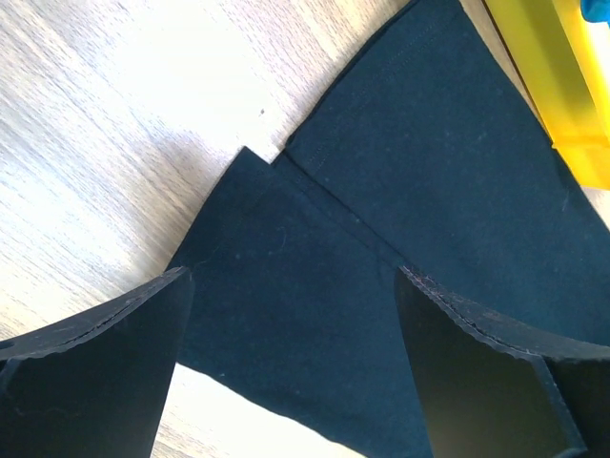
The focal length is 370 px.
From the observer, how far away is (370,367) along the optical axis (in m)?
0.250

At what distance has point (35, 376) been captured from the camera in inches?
2.59

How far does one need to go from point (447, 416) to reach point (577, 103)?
0.692 feet

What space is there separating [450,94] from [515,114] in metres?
0.053

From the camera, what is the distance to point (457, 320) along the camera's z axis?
91mm

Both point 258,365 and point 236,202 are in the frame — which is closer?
point 236,202

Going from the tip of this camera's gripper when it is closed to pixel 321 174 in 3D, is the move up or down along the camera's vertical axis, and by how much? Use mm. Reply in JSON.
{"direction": "up", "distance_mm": 50}

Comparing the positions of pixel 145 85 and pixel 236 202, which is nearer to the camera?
pixel 145 85

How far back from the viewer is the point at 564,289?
0.296 meters

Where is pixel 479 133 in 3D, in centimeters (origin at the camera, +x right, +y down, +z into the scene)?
(11.1, -6.5, 23.9)

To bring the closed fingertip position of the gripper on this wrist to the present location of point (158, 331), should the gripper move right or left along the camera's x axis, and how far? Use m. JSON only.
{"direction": "left", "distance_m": 0.042}

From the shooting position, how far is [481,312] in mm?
95

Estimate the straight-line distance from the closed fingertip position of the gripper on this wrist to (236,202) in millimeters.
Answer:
69

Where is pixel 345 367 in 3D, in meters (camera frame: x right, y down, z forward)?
(0.025, 0.087, 0.243)

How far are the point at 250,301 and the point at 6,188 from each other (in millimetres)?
128

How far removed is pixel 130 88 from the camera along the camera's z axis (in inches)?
6.84

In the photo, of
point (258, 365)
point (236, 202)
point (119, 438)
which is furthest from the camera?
point (258, 365)

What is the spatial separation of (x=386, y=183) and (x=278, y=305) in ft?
0.319

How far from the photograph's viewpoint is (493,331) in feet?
0.268

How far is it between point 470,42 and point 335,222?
0.447ft

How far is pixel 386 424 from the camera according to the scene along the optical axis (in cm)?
26.5

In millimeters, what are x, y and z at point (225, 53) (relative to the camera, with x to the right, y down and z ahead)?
(-41, -89, 183)

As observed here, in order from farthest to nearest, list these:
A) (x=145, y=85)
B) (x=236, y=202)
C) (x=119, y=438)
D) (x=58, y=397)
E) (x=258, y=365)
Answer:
(x=258, y=365) → (x=236, y=202) → (x=145, y=85) → (x=119, y=438) → (x=58, y=397)

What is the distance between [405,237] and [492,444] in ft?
0.549

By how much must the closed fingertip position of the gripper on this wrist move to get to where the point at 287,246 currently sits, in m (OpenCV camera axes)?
(-0.006, -0.009, 0.065)

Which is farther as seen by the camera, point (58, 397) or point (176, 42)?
point (176, 42)

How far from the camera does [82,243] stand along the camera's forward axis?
181mm
